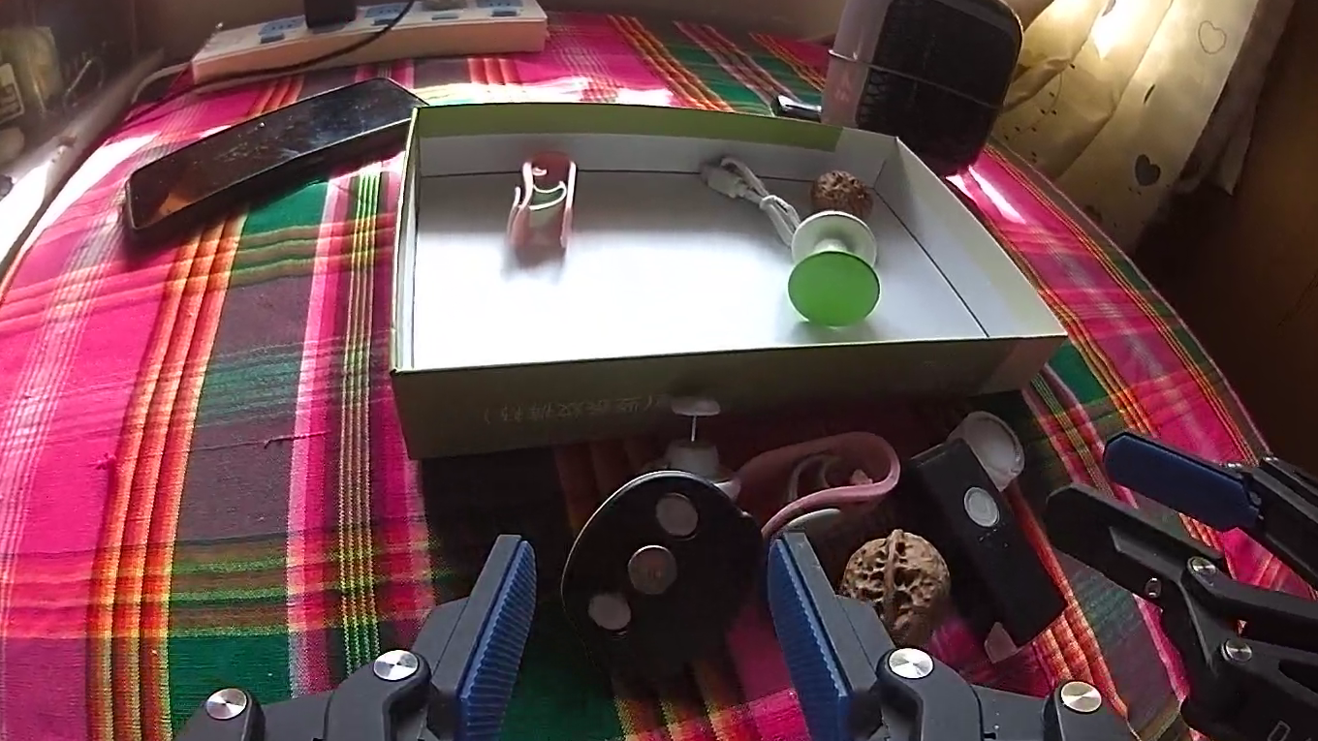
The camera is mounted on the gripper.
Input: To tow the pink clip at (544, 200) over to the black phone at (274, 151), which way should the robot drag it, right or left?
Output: left
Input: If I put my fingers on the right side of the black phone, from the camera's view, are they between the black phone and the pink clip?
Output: yes
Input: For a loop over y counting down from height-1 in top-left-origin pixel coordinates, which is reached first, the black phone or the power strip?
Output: the black phone
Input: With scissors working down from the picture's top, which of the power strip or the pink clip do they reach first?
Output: the power strip
